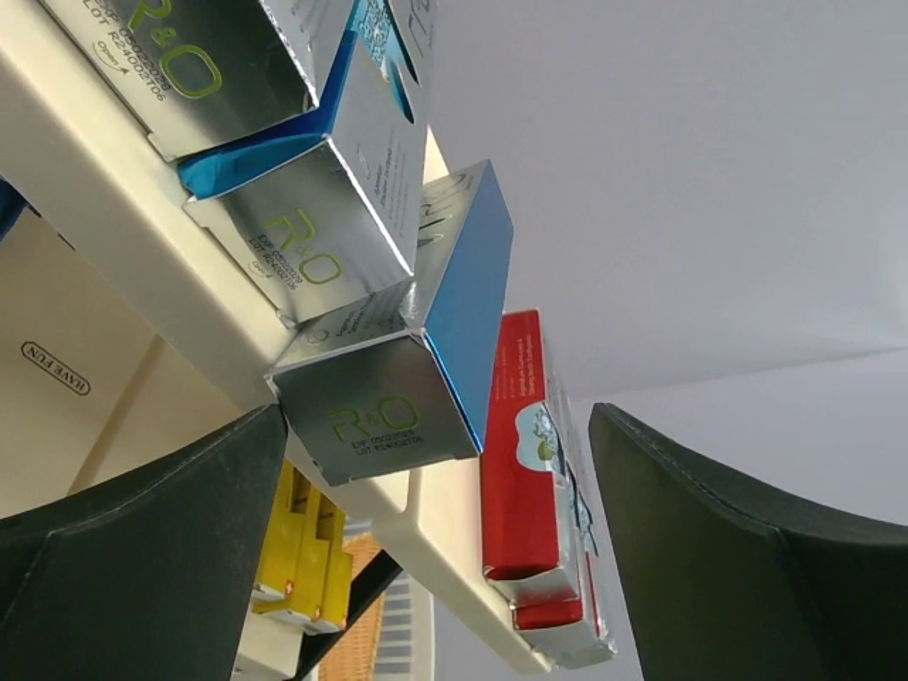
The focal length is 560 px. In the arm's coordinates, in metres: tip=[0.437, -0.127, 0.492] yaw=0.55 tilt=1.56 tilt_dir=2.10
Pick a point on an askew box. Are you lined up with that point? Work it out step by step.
Askew box: pixel (528, 493)
Spot straight below the gripper: (434, 417)
Offset right in the picture ≈ 0.167 m
Offset up in the picture ≈ 0.049 m, after correcting for the viewing angle (in raw pixels, the point is below the landing spot)
Picture right, in the arm's axes = (cos(yaw), sin(yaw)) = (cos(0.55), sin(0.55)) = (0.853, 0.523)
Picture up, in the arm's axes = (-sin(yaw), cos(yaw)) = (-0.523, 0.853)
Move = offset right · picture right + offset up · picture up = 0.167 · (0.853, 0.523) + 0.049 · (-0.523, 0.853) = (0.117, 0.129) m
Goal = tip + move = (0.437, -0.127) + (0.117, 0.129) = (0.554, 0.002) m
Length of the move = √(0.117² + 0.129²) = 0.174 m
Lined up (within 0.02 m)? 0.174 ≥ 0.02, so no
